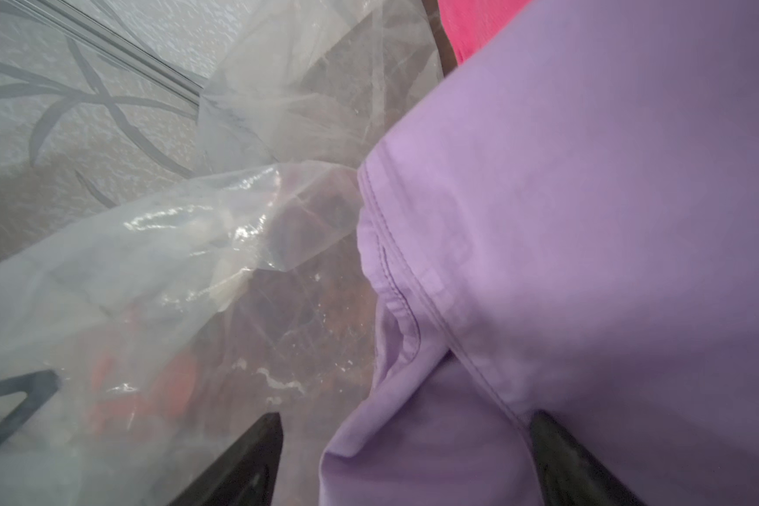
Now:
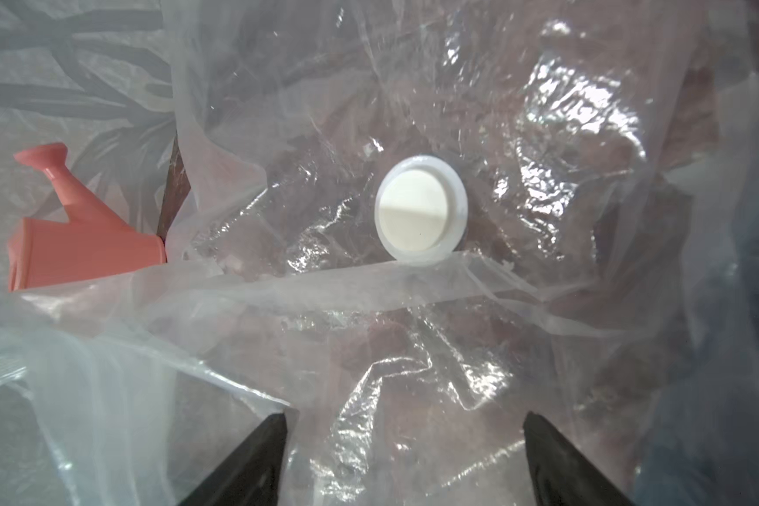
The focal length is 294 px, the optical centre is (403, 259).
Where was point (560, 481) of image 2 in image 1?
on the gripper
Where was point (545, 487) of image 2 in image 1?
on the gripper
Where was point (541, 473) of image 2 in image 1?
on the gripper
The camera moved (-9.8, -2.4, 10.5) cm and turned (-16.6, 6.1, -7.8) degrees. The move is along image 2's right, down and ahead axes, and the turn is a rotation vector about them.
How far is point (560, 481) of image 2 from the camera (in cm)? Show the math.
In image 1: it moves with the camera, so can't triangulate
Estimated depth ≈ 7.3 cm
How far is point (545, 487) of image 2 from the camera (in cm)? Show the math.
In image 1: it moves with the camera, so can't triangulate
Estimated depth ≈ 8.2 cm
